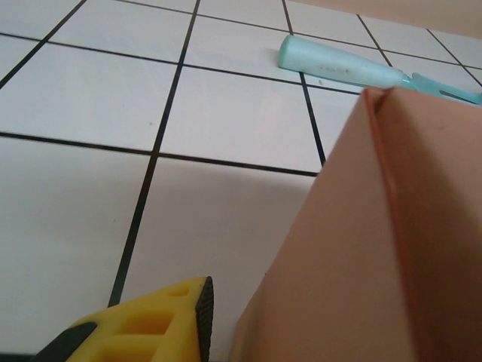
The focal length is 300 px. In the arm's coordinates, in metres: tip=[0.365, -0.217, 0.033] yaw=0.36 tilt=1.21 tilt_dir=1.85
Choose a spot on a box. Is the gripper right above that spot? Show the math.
Box: at (361, 264)
Going straight down, the gripper lands at: (229, 320)
Gap right in the image ~ 0.009 m
Gap up in the image ~ -0.015 m (measured parallel to the ground, though from here the point appears above the landing spot)
Image right, in the arm's axes = (cos(yaw), sin(yaw)) = (cos(0.36), sin(0.36)) = (0.936, 0.352)
Image up, in the arm's axes = (-sin(yaw), cos(yaw)) = (-0.352, 0.936)
Move = gap right * image right + gap up * image up = 0.009 * (0.936, 0.352) + (-0.015) * (-0.352, 0.936) = (0.014, -0.011) m
Target = tip + move = (0.365, -0.217) + (0.014, -0.011) = (0.379, -0.228) m
Distance to move = sqrt(0.014**2 + (-0.011)**2) = 0.018 m
Lined up (within 0.02 m)? 0.018 < 0.02, so yes
